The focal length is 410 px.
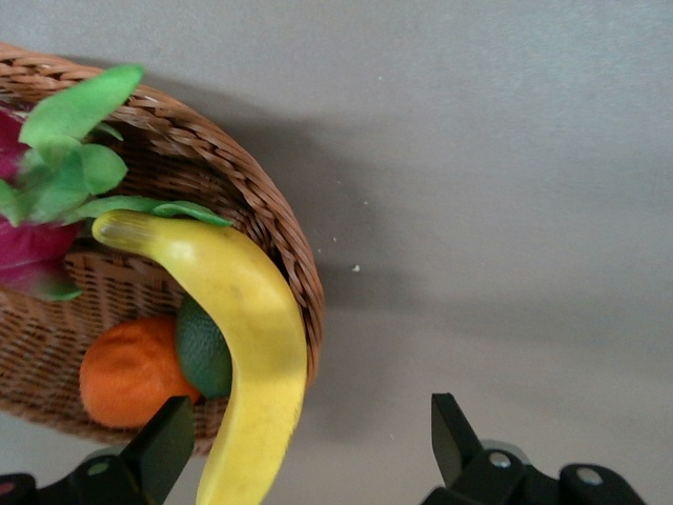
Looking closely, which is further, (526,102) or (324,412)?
(324,412)

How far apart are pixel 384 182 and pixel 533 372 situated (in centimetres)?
17.3

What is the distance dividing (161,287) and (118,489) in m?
0.203

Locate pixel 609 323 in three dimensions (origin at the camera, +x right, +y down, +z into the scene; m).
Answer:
(0.179, 0.046, 0.267)

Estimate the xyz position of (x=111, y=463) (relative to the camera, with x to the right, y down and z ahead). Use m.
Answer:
(-0.060, 0.055, 0.106)

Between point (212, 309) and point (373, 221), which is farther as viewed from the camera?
point (373, 221)

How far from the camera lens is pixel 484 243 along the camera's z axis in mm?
260

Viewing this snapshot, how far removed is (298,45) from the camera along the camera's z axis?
9.20 inches

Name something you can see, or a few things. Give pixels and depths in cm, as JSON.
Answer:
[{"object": "banana", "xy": [248, 337], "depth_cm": 18.9}]

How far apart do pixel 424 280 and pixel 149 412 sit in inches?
7.61

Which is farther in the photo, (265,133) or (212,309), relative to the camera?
(265,133)

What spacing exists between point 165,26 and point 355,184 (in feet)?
0.480

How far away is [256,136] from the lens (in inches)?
9.98

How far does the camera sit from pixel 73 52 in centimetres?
25.0

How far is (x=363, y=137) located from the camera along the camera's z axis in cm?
24.6

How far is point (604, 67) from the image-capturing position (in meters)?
0.217

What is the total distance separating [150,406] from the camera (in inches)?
9.73

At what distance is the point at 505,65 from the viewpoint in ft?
0.732
